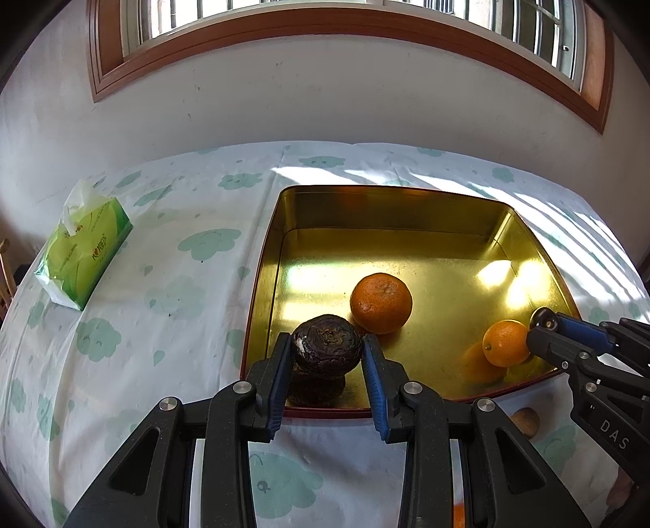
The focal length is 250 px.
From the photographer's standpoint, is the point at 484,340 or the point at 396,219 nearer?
the point at 484,340

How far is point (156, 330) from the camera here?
0.17 meters

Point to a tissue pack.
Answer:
[83, 252]

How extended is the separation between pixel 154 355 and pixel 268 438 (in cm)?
14.6

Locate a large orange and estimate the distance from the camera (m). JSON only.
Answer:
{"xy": [381, 303], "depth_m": 0.154}

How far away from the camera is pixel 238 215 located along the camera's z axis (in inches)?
10.28

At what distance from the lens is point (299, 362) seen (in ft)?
0.35

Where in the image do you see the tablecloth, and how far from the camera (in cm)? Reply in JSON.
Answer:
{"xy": [163, 284], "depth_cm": 19.7}

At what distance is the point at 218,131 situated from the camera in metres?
0.49

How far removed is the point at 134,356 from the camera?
149 millimetres

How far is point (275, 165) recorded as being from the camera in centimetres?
34.1

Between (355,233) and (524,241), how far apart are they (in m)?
0.17

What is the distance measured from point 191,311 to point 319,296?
106mm

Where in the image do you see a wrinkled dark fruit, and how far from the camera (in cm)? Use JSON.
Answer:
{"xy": [327, 343], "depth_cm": 10.6}

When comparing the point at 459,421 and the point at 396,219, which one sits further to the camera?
the point at 396,219

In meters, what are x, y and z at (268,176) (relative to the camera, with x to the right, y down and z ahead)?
(-0.081, -0.136, 0.321)

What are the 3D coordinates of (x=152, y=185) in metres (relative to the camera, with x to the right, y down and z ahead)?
(-0.297, -0.153, 0.330)

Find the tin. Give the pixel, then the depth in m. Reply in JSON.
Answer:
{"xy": [406, 203], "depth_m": 0.219}

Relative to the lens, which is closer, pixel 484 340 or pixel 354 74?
pixel 484 340

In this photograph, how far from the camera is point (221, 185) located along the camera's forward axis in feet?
1.01

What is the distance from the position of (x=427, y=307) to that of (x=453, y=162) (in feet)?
1.07

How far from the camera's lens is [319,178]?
314mm
